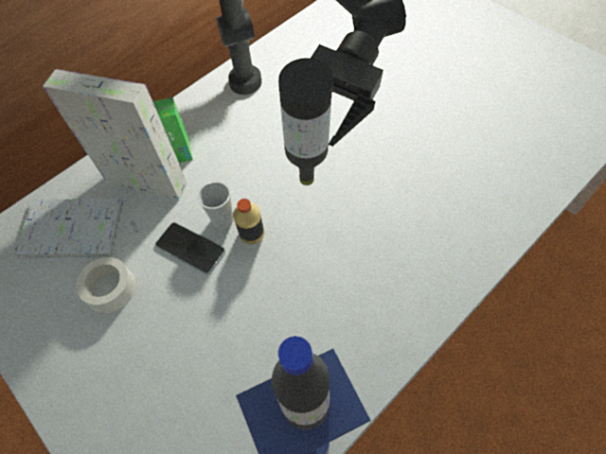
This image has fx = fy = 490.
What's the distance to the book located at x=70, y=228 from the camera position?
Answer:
The depth is 1134 mm.
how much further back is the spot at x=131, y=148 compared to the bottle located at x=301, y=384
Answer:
The spot at x=131, y=148 sits 578 mm further back.
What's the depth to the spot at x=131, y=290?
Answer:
Roughly 1045 mm from the viewpoint.
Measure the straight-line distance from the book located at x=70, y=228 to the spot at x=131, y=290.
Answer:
Best guess: 238 mm.
